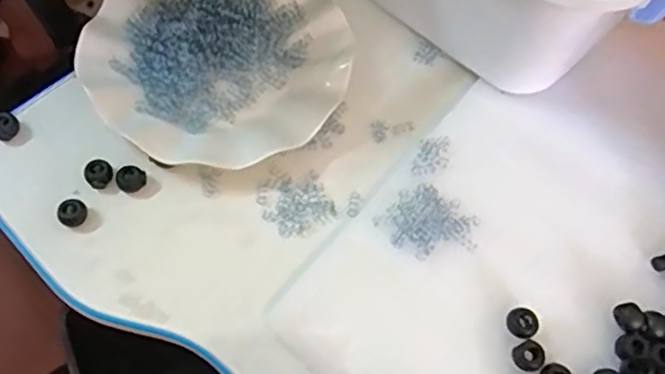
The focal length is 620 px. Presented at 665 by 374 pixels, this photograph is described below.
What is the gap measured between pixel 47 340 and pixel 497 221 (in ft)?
2.785

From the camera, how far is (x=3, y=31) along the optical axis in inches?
39.18

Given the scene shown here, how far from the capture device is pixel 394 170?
17.02 inches

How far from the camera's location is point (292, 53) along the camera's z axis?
18.15 inches

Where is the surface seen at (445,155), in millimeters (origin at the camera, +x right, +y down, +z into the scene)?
(77, -21, 433)

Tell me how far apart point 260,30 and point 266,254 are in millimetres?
171

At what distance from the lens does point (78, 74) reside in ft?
1.370

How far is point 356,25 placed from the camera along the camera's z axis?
0.495 metres

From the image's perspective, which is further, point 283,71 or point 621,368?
point 283,71

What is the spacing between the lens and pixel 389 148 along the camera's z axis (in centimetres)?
44.5

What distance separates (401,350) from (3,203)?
268 millimetres

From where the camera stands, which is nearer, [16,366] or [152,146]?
[152,146]

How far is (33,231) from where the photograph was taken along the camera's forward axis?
38.2 cm

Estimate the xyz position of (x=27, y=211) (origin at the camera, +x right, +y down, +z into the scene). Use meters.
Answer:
(-0.195, 0.016, 0.386)

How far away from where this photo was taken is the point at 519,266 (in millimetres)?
399

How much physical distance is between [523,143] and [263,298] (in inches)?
8.30

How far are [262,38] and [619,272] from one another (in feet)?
0.945

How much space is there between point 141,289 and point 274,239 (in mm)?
89

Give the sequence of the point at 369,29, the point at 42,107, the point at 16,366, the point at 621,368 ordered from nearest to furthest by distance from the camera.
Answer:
the point at 621,368, the point at 42,107, the point at 369,29, the point at 16,366

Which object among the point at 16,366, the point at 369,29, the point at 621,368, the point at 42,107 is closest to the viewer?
the point at 621,368

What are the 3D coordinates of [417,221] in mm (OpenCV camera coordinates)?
(54, 22, 404)

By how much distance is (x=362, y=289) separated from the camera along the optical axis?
388mm
